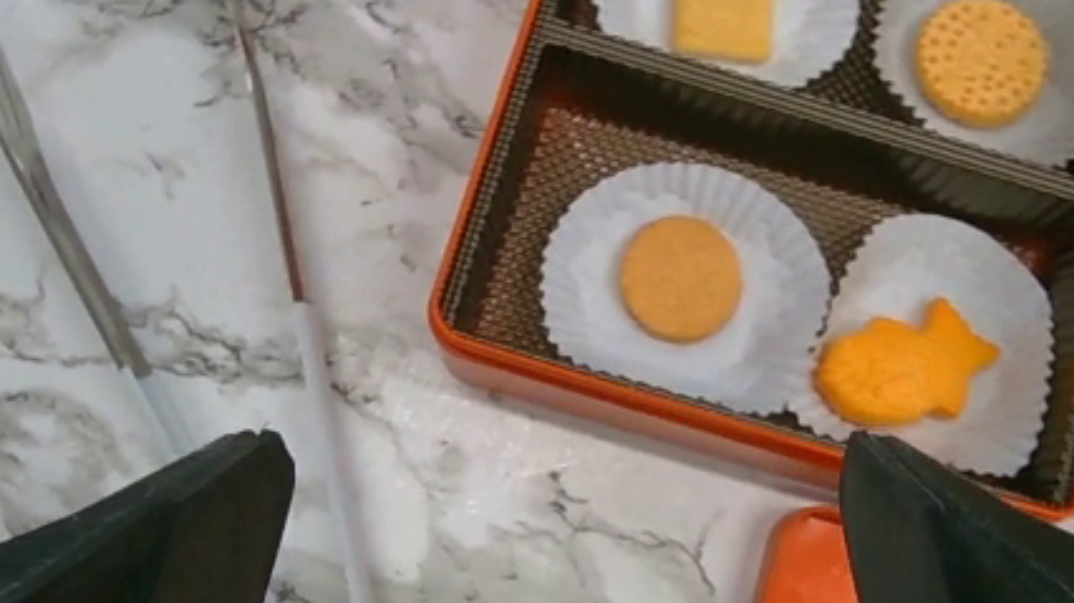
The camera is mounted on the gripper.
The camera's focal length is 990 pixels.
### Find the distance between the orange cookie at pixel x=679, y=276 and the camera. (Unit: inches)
13.1 in

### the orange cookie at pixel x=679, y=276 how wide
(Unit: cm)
4.2 cm

